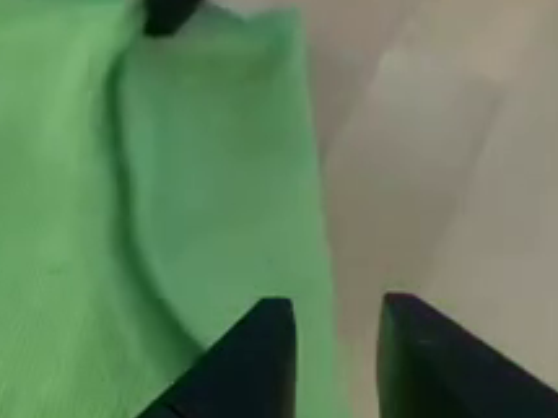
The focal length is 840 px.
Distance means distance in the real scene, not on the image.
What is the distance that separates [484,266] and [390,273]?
1.21 inches

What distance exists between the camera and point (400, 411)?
92 mm

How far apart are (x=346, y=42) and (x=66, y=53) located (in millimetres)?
106

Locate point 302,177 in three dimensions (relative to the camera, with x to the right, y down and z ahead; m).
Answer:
(0.008, -0.011, 0.288)

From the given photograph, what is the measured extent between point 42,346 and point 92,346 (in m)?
0.016

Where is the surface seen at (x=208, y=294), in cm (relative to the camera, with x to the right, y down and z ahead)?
(-2.2, 2.6, 26.0)

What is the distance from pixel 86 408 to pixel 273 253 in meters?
0.075

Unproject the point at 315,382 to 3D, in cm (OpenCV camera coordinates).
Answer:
(1.0, 5.1, 24.8)

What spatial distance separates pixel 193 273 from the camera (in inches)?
10.37

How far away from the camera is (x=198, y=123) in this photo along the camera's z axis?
297 mm

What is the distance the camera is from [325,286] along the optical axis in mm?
266

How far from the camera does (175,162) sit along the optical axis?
28.6cm

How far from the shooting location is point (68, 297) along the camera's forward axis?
0.264 m

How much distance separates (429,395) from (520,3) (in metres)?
0.286

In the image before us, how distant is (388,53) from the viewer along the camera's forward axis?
32.3cm

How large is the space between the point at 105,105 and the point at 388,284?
0.115 meters

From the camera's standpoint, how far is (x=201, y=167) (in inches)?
11.26

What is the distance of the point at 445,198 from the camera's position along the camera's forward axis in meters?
0.288
